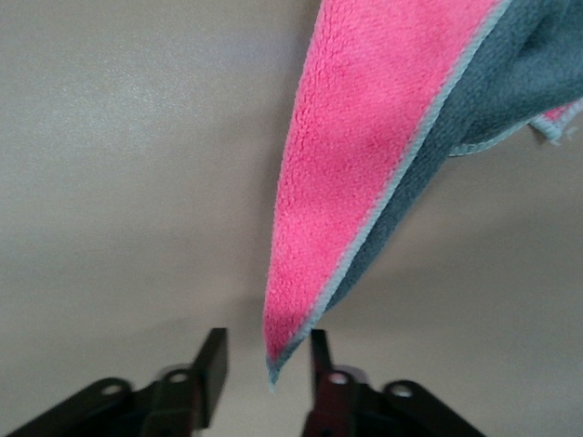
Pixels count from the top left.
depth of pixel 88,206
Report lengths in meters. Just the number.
0.183
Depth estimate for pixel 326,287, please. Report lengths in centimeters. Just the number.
15.3
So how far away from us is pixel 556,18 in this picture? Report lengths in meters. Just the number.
0.139
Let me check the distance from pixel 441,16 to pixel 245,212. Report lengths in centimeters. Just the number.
11.9
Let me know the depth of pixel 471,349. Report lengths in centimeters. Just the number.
19.8
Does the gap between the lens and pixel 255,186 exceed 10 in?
nope
